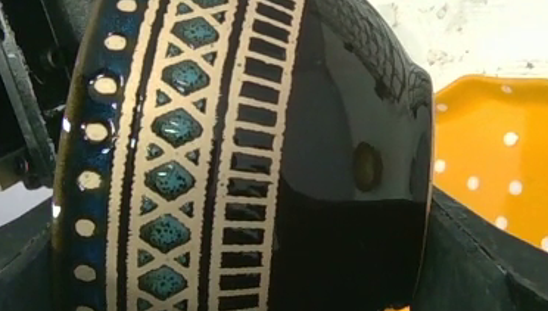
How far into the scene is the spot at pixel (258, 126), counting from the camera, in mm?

About 101 millimetres.

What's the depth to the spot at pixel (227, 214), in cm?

9.9 centimetres, roughly.

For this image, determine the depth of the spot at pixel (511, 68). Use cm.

41.1 centimetres, roughly.

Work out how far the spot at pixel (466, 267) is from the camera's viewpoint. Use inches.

Somewhere near 3.9 inches.

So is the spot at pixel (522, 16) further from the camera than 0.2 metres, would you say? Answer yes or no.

yes

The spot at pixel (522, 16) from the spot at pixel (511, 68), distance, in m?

Approximately 0.034 metres.

